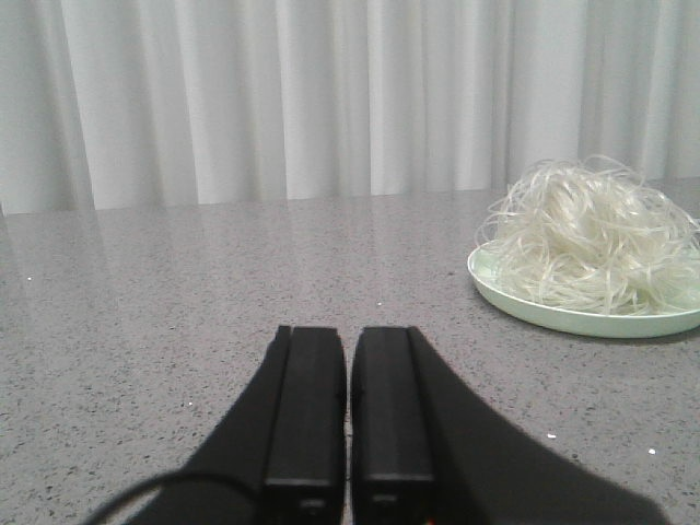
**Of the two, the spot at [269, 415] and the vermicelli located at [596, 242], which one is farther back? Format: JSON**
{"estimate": "vermicelli located at [596, 242]"}

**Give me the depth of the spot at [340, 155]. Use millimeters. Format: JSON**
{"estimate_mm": 800}

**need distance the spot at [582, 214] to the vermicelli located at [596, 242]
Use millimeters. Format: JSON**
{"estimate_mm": 21}

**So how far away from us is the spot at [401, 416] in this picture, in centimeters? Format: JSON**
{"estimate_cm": 8.7}

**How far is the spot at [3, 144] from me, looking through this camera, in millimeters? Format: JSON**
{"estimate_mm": 765}

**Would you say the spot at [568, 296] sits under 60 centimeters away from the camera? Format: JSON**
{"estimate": true}

